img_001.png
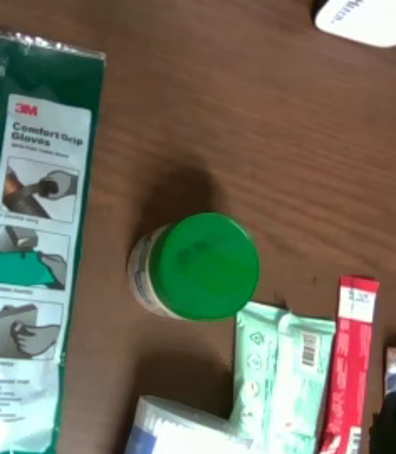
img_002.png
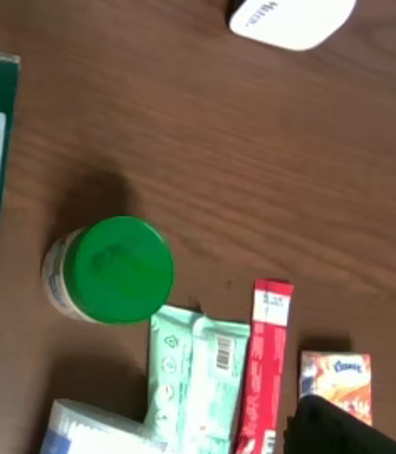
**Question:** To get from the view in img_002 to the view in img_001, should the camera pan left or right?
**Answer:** Left

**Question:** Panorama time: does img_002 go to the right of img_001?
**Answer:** Yes

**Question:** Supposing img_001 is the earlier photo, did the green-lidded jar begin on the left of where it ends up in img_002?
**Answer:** No

